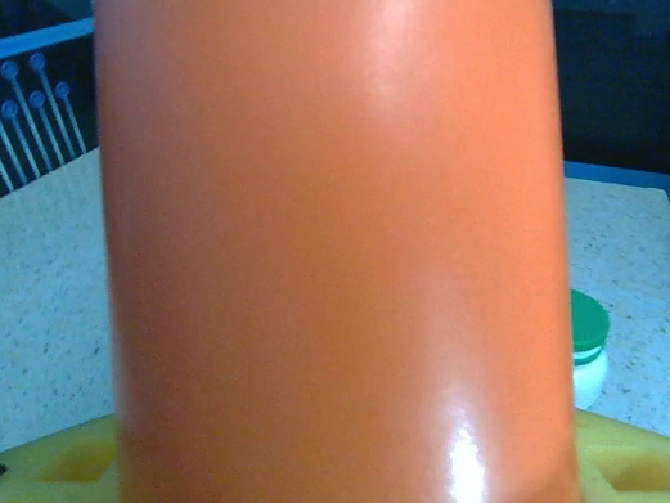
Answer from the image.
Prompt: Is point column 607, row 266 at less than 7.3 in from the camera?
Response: nope

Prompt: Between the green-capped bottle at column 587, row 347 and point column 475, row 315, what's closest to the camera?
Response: point column 475, row 315

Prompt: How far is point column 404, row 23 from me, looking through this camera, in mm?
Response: 43 mm

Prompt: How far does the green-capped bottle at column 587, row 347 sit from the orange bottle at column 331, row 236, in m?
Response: 0.209 m

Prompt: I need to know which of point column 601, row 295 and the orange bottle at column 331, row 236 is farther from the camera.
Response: point column 601, row 295

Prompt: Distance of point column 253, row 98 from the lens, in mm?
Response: 43 mm

